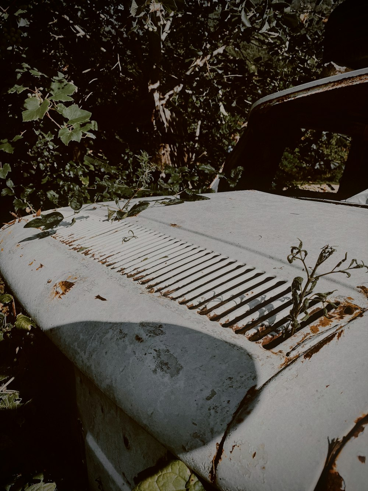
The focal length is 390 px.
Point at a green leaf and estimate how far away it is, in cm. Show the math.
Pixel: (45, 221)
Edges: (24, 227), (63, 216)
Apparent size = sqrt((63 - 24)^2 + (227 - 216)^2) = 41 px
Actual size ≈ 11.0 cm
Distance = focal length * actual size / apparent size = 390 * 11.0 / 41 = 104.6 cm
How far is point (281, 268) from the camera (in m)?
0.687
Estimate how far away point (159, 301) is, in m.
0.638
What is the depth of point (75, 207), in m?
1.130
